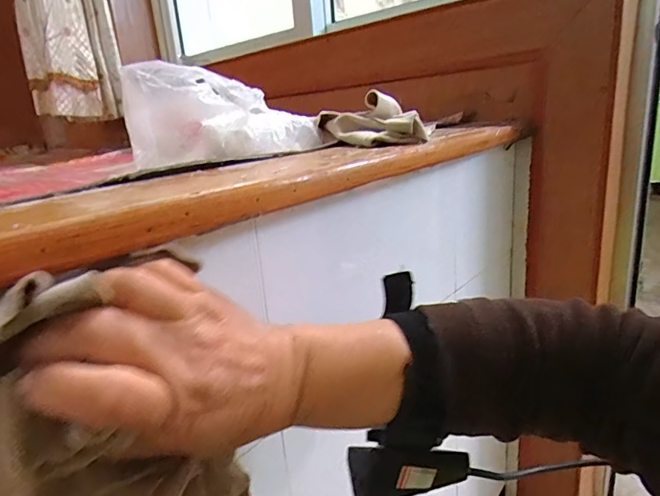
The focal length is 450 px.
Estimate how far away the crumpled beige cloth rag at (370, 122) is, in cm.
47.0
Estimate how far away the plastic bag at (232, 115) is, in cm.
45.7
